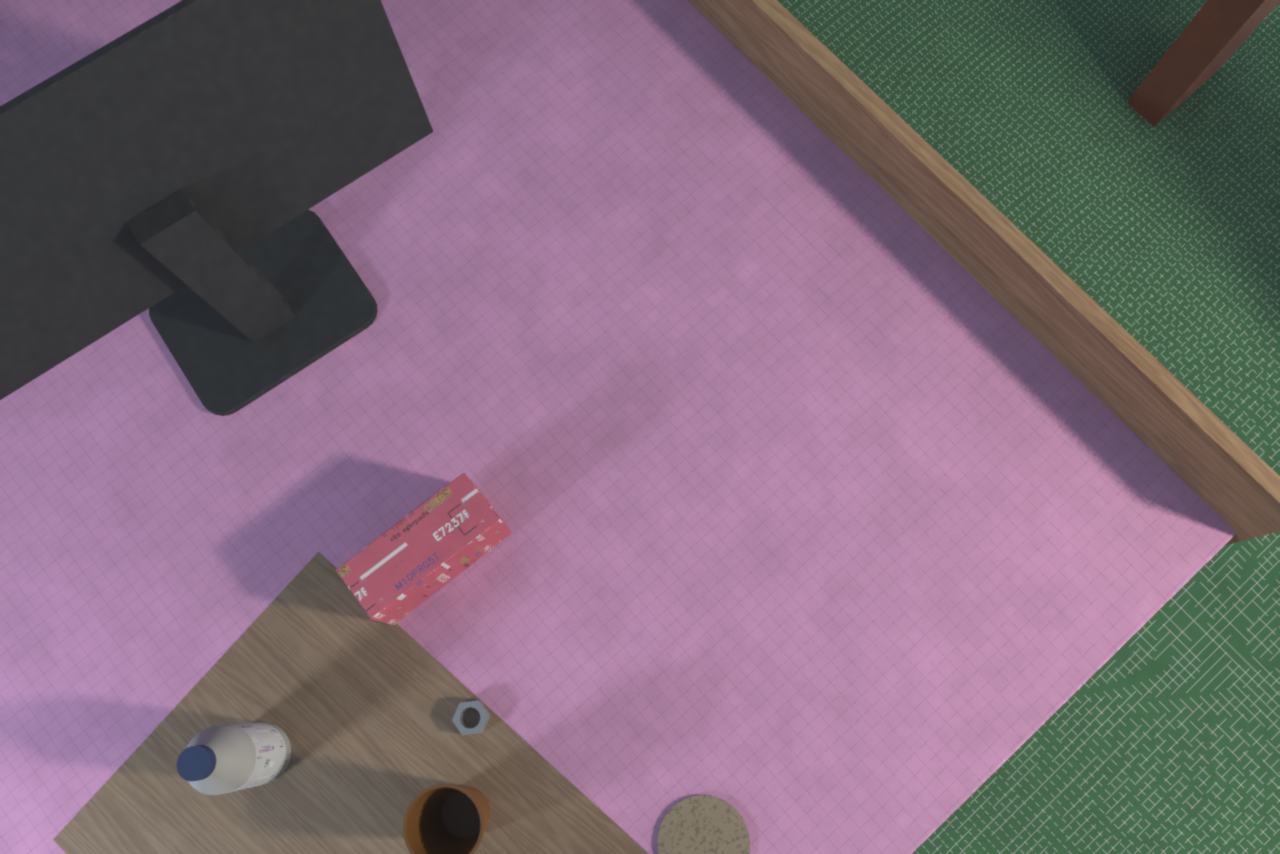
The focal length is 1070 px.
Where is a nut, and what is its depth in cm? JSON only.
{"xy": [460, 713], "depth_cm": 108.6}
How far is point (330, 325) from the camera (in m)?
1.197
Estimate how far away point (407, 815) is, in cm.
97.2
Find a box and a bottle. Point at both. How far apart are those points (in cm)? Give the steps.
Box: at (424, 551), depth ≈ 105.1 cm
Bottle: at (234, 757), depth ≈ 97.1 cm
Difference across the image ≈ 23.7 cm
Depth difference = 105.1 - 97.1 = 8.0 cm
Straight-line distance = √(difference across the image² + depth difference²) = √(23.7² + 8.0²) = 25.0 cm
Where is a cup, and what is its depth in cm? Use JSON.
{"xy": [446, 820], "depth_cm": 107.4}
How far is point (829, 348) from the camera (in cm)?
119.0
